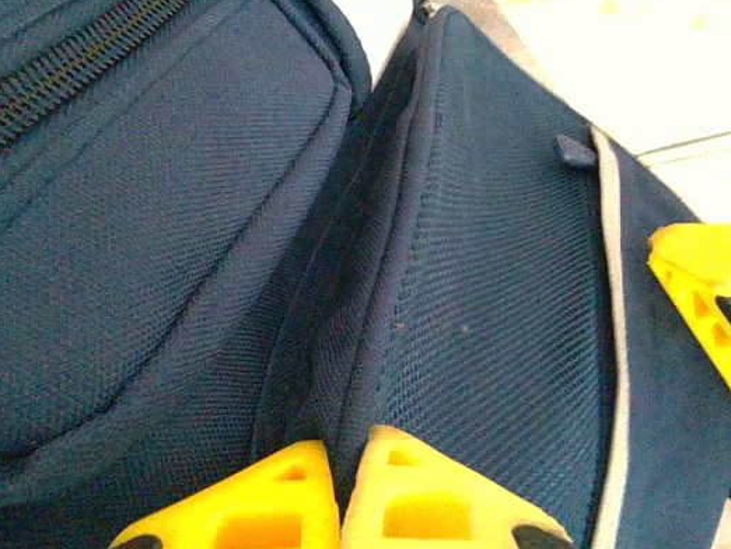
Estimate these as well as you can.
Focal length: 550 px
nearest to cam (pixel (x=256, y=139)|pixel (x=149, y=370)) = pixel (x=149, y=370)
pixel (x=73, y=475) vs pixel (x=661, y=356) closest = pixel (x=73, y=475)
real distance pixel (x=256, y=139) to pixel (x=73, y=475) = 7.1 centimeters
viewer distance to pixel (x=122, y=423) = 8.4 centimeters
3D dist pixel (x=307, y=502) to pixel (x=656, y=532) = 13.3 centimeters
